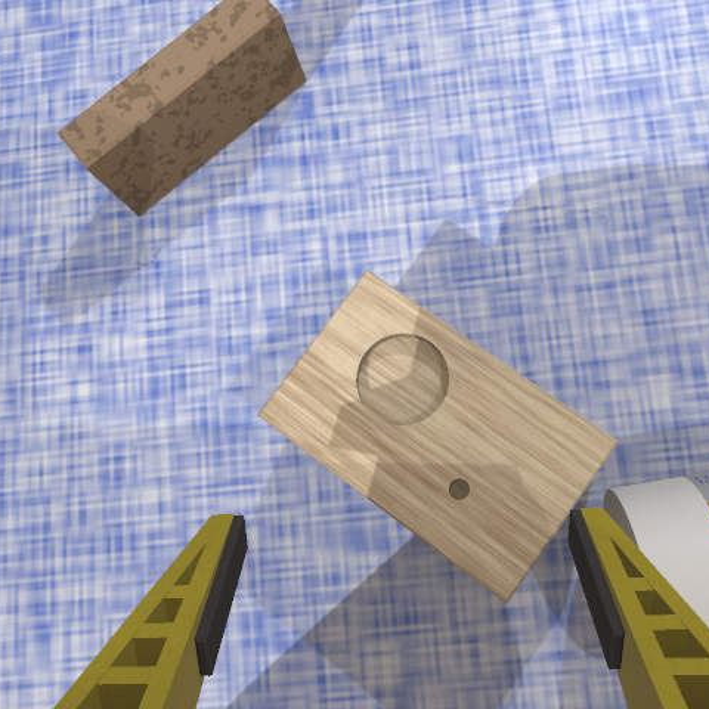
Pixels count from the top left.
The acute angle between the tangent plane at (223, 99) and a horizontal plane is 90°.
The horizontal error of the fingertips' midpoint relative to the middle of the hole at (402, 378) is 30 mm.
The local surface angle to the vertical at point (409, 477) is 90°.
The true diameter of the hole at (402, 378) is 20 mm.
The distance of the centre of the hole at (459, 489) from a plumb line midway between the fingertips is 11 mm.
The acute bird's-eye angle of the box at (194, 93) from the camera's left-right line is 39°.
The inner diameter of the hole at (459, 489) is 4 mm.
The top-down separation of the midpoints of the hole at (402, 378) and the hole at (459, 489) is 26 mm.
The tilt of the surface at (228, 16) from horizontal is 0°.
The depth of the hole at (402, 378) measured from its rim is 4 mm.
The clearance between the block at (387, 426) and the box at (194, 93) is 62 mm.
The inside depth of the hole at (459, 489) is 8 mm.
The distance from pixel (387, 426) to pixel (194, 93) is 93 mm.
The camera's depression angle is 75°.
